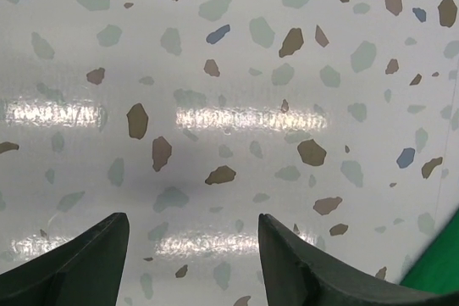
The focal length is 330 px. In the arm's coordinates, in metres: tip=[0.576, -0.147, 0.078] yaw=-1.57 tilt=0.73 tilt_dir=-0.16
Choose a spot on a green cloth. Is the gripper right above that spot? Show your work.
Green cloth: at (445, 269)
Spot straight below the gripper: (182, 192)
Error right in the image: about 0.187 m
Error up in the image: about -0.059 m
Image right, in the arm's axes = (cos(yaw), sin(yaw)) = (cos(-1.57), sin(-1.57)) = (0.001, -1.000)
Image up, in the arm's axes = (-sin(yaw), cos(yaw)) = (1.000, 0.001)
Move = error right * image right + error up * image up = 0.187 * (0.001, -1.000) + (-0.059) * (1.000, 0.001) = (-0.059, -0.187) m
Target = tip + move = (0.576, -0.147) + (-0.059, -0.187) = (0.517, -0.334) m
Distance to move = sqrt((-0.059)^2 + (-0.187)^2) = 0.196 m
Lined up (within 0.02 m)? 0.196 >= 0.02, so no
